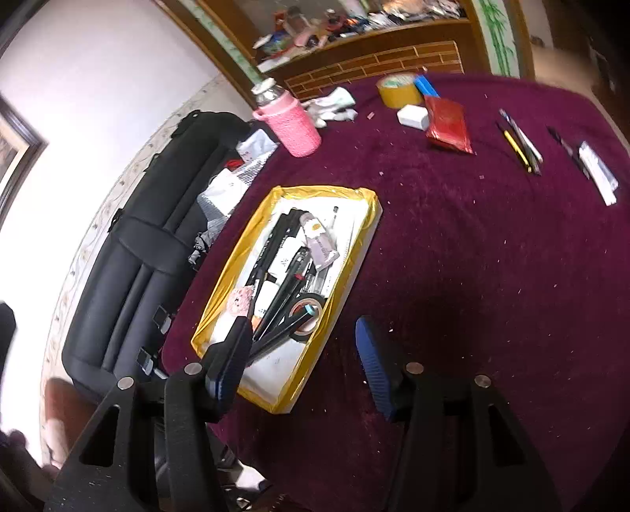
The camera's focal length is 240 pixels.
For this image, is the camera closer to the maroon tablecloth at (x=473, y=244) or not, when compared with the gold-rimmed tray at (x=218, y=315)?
Yes
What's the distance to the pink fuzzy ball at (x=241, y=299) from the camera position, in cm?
Somewhere near 33.4 cm.
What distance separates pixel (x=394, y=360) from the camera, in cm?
Close to 7.7 cm.
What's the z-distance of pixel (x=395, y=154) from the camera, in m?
Estimated at 0.363 m.
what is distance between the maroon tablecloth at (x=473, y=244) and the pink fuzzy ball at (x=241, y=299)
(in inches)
Around 12.3 in, point to point.
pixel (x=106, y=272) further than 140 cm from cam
No
